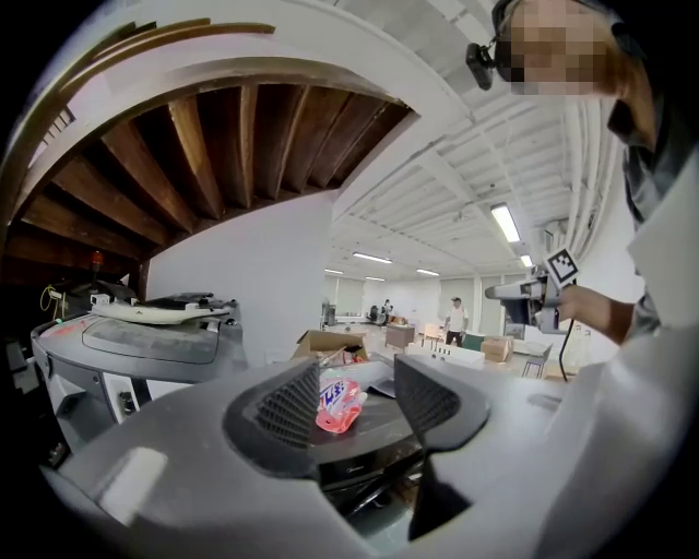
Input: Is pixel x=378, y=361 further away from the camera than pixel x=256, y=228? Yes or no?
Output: No
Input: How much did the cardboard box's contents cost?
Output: Can't tell from the photo.
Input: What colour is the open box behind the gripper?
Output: The open box is brown.
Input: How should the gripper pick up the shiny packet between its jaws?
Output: Close the jaws gently around its middle so the packet isn't crushed or torn.
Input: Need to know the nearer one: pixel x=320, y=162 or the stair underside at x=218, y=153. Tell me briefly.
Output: Looks like the stair underside at x=218, y=153.
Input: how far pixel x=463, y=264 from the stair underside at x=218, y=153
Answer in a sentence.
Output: That's roughly 552 centimeters.
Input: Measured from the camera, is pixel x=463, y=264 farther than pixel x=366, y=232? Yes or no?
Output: Yes
